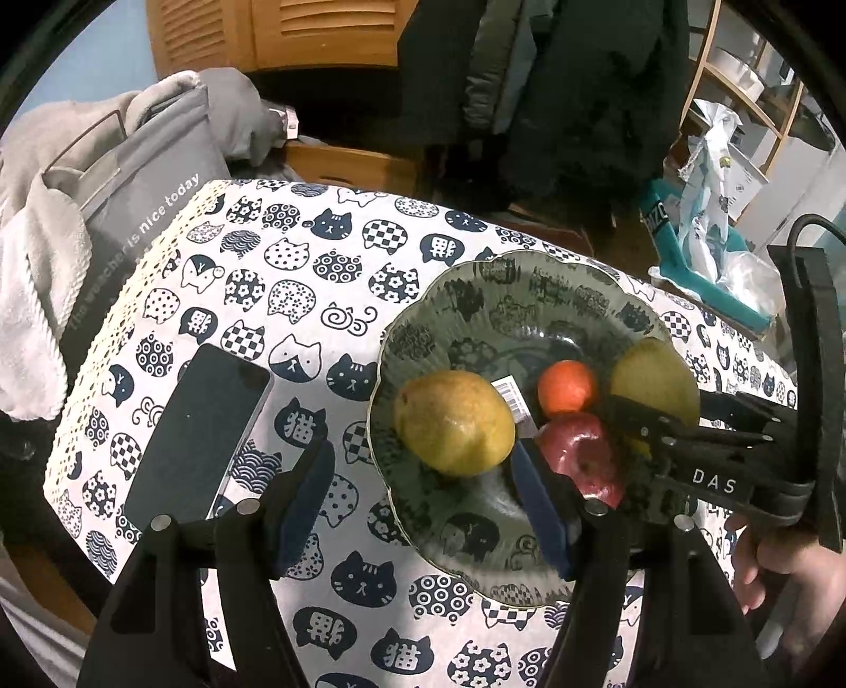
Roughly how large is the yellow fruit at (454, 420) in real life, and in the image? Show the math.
Physical size ≈ 5.5 cm
Edges: (418, 457), (491, 385)
Size in the image = √((491 − 418)² + (457 − 385)²) = 103 px
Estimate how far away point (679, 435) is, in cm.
10.8
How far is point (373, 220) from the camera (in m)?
0.278
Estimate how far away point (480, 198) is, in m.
0.679
